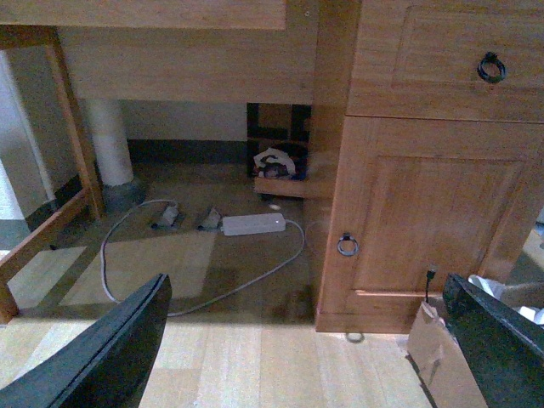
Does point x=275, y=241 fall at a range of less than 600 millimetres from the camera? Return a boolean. False
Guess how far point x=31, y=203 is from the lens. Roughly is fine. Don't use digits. One thousand twenty-eight millimetres.
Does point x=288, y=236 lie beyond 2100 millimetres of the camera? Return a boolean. False
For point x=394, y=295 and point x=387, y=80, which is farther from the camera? Point x=394, y=295.
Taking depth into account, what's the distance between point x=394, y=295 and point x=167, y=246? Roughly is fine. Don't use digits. Seven hundred eleven millimetres.
